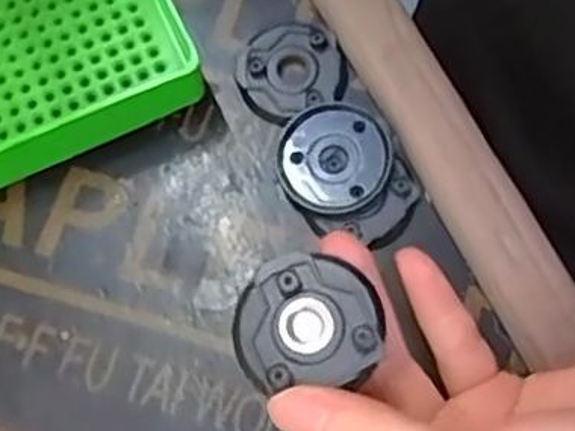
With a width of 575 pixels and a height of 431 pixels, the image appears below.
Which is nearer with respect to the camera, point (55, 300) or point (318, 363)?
point (318, 363)

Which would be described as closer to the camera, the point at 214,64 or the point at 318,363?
the point at 318,363

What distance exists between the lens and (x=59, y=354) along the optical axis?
32.6 centimetres

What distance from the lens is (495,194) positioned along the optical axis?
324mm

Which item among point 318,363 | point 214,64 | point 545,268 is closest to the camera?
point 318,363

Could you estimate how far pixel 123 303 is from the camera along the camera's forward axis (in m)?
0.332

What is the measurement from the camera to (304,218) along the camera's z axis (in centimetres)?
33.7

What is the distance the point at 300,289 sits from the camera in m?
0.256

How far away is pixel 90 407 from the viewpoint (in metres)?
0.321

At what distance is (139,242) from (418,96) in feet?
0.383

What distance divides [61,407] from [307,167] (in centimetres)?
12.1

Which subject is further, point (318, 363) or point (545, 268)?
point (545, 268)

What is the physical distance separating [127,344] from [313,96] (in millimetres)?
114

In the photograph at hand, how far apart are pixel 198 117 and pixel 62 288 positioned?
0.081m

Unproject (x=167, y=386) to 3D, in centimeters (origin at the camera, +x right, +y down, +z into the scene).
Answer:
(-4.2, 6.0, 32.3)

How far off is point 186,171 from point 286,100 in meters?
0.047

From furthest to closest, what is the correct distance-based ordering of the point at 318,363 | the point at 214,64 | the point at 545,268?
the point at 214,64 > the point at 545,268 > the point at 318,363

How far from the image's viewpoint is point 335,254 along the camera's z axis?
0.858ft

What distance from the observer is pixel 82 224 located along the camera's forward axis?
33.9 centimetres

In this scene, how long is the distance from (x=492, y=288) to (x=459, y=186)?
0.126 feet

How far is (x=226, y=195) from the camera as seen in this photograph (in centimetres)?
34.0

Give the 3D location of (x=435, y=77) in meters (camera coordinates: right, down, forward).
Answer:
(0.055, -0.052, 0.332)

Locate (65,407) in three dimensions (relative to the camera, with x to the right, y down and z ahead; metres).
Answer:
(-0.076, 0.066, 0.321)
